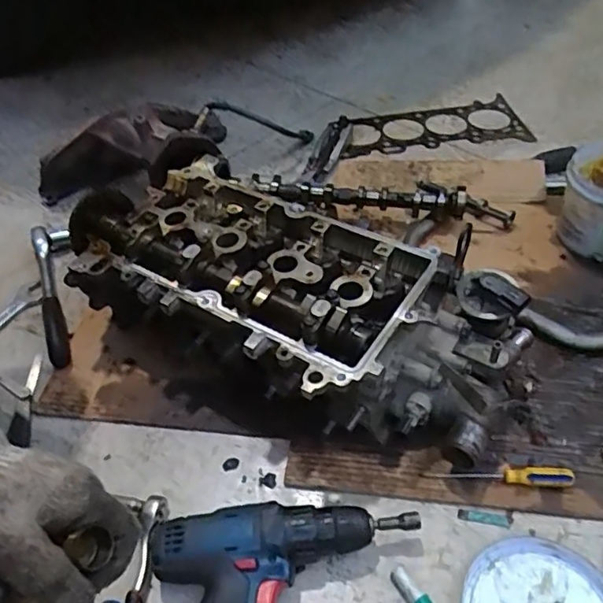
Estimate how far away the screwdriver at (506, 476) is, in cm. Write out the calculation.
Edge pixels: (421, 476), (575, 476)
True span across the view ≈ 14.2 cm
Apparent span = 575 - 421 = 154 px
Focal length ≈ 570 px
Depth = focal length * true span / apparent span = 570 * 14.2 / 154 = 52.6 cm
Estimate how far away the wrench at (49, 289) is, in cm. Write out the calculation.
Edge pixels: (53, 231), (56, 368)
True span across the view ≈ 17.4 cm
Apparent span = sqrt((56 - 53)^2 + (368 - 231)^2) = 137 px
Depth = focal length * true span / apparent span = 570 * 17.4 / 137 = 72.4 cm
